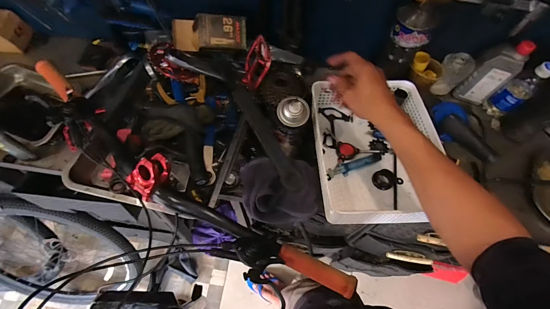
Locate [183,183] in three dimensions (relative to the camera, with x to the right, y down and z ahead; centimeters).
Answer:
(-18.2, 5.8, 53.9)

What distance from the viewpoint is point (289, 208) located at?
22.42 inches

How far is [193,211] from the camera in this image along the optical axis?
18.53 inches

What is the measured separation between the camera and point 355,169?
59.7cm

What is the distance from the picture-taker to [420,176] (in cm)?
39.3

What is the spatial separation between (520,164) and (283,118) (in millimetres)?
594

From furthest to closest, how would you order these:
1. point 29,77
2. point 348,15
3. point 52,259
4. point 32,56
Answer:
point 52,259, point 32,56, point 29,77, point 348,15

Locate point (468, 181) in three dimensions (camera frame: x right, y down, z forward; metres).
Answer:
(0.254, 0.035, 0.356)

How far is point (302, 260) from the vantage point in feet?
1.472

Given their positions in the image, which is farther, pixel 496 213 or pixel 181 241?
pixel 181 241

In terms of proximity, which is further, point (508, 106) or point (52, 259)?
point (52, 259)

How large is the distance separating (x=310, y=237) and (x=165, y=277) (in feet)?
2.822

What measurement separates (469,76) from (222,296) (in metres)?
1.266

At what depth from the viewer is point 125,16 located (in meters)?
0.659

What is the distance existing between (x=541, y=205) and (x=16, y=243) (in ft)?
6.246

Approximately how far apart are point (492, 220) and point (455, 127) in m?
0.412

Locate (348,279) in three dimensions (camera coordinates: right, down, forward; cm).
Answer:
(12.0, 20.5, 44.4)

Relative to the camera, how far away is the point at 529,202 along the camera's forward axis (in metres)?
0.603

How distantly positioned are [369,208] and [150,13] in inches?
26.27

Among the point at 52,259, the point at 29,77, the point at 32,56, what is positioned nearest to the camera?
the point at 29,77

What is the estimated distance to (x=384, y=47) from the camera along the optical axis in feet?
2.082

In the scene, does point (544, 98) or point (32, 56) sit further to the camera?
point (32, 56)

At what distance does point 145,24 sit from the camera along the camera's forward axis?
0.679 metres
